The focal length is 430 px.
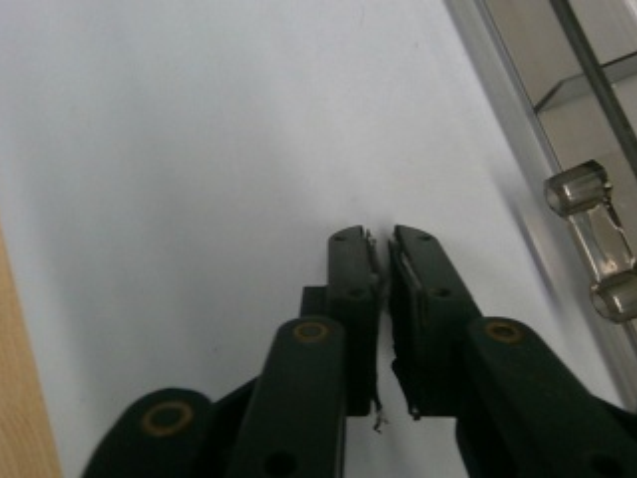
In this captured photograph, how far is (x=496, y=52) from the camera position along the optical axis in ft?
0.373

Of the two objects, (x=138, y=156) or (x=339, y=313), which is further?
(x=138, y=156)

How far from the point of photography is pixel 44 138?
126mm

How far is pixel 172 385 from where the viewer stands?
114 millimetres

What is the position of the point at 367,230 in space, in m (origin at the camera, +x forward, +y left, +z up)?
(0.112, -0.013, 0.002)

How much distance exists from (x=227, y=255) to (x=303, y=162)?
0.032 metres

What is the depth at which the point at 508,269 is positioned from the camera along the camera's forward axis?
107 mm

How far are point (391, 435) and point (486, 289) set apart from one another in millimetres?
44

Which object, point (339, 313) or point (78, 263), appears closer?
point (339, 313)

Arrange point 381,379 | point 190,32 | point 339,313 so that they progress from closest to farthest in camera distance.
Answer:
point 339,313, point 381,379, point 190,32

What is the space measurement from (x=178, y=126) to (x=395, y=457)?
0.341 feet

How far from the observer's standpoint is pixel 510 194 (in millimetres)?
109

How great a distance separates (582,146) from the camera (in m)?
0.108

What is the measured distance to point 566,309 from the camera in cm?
10.5

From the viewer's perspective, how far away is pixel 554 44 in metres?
0.112

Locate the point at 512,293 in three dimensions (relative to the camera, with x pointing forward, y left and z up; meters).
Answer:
(0.107, -0.049, -0.014)

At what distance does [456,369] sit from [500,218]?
0.053 metres
